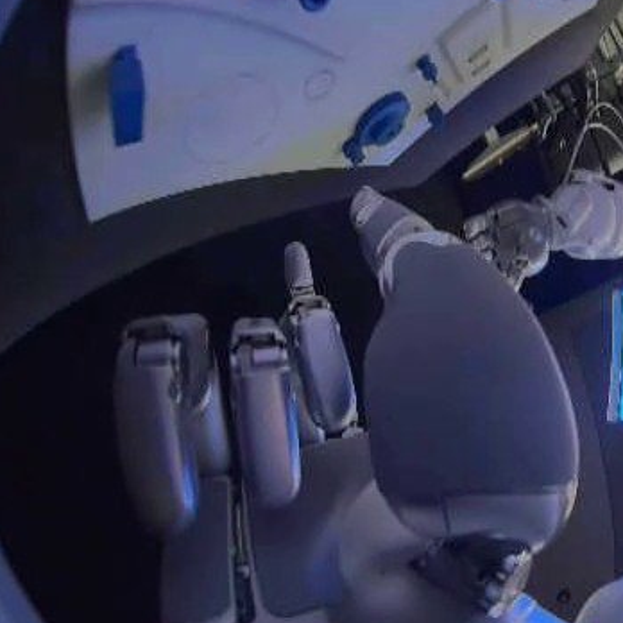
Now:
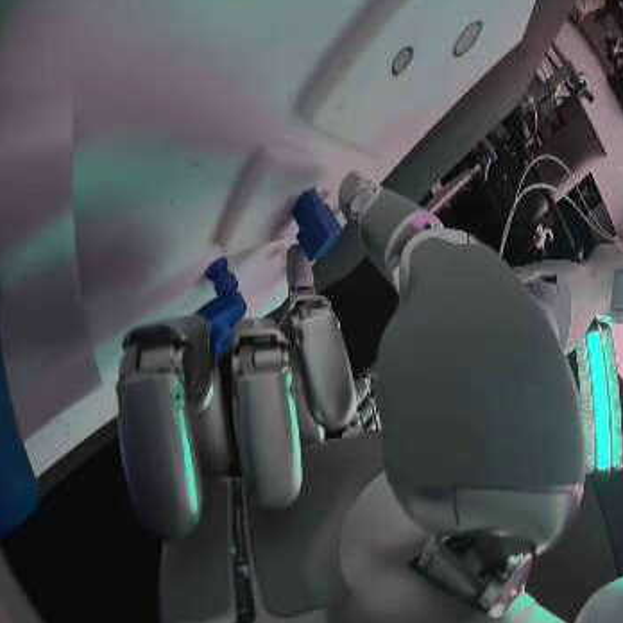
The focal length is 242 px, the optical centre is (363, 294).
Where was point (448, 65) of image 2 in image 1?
[554, 8]
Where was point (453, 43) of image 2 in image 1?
out of view
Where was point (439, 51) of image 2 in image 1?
out of view
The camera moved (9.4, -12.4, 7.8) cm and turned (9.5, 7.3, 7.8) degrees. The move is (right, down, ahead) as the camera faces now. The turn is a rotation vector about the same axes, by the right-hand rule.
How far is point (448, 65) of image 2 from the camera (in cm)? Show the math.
Match in image 1: (554, 8)
Lens distortion: too large to triangulate
Depth ≈ 11.6 cm
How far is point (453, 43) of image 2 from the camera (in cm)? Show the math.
Match in image 1: out of view, so can't triangulate
Depth ≈ 9.7 cm
